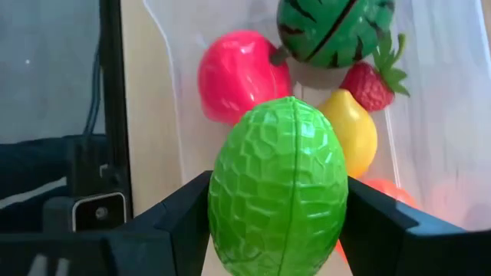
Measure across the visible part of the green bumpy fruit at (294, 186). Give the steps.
Physical span ≈ 4.4 cm
Edge pixels: (210, 186), (347, 186)
Span in the image = 347 - 210 = 137 px
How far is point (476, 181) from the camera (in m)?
0.169
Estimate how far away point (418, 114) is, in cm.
17.6
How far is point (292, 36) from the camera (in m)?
0.143
